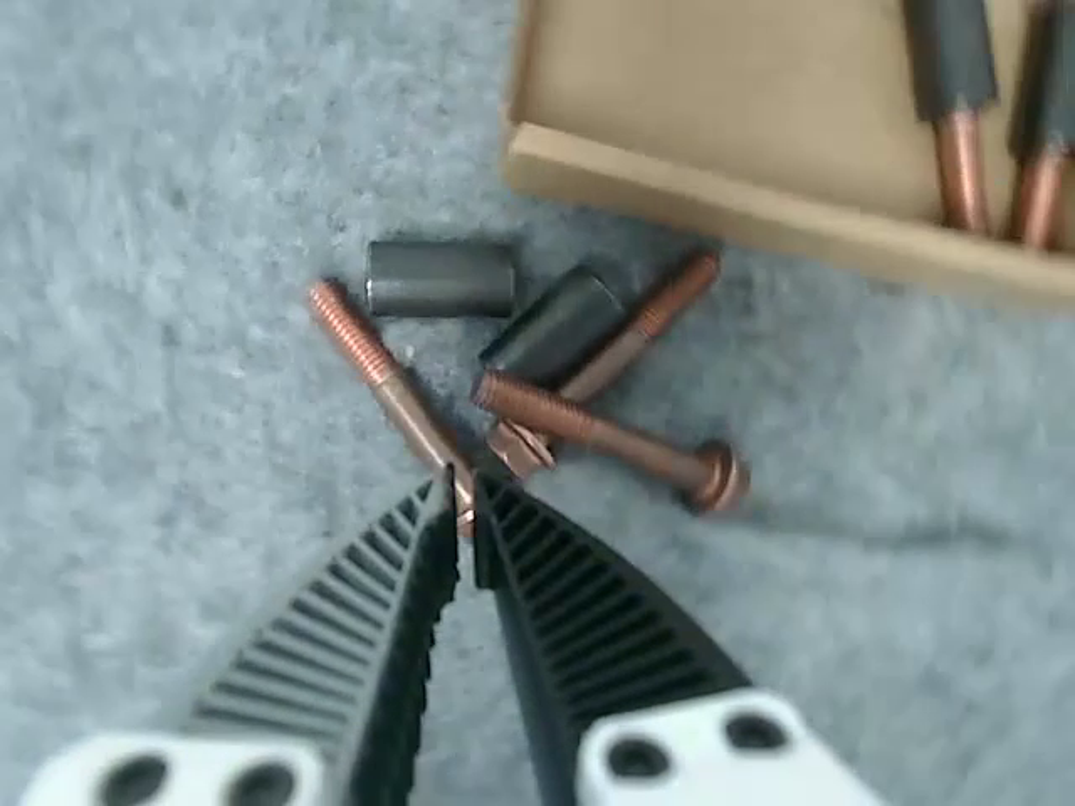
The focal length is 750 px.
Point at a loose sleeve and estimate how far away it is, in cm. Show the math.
Location: (440, 277)
Edge pixels: (365, 276), (518, 278)
Span in the image = √((518 − 365)² + (278 − 276)²) = 153 px
True span ≈ 3.5 cm
Depth = focal length × true span ÷ span in the image = 750 × 3.5 ÷ 153 = 17.2 cm
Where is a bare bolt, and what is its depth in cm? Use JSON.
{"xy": [605, 434], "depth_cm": 17.8}
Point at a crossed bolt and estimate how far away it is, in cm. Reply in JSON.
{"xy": [664, 303], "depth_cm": 18.5}
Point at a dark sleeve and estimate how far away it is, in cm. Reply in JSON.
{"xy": [555, 328], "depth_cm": 17.9}
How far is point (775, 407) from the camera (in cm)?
19.0
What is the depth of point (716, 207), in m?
0.17
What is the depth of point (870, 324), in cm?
18.8
